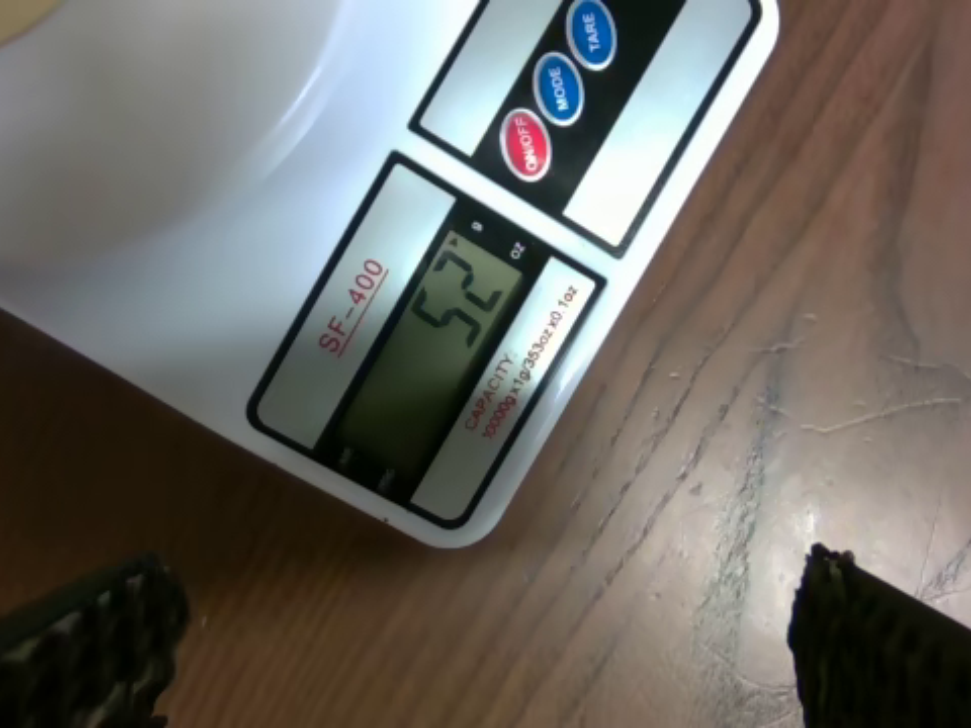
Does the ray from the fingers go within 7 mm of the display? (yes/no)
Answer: No
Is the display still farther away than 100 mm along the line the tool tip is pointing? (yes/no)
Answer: No
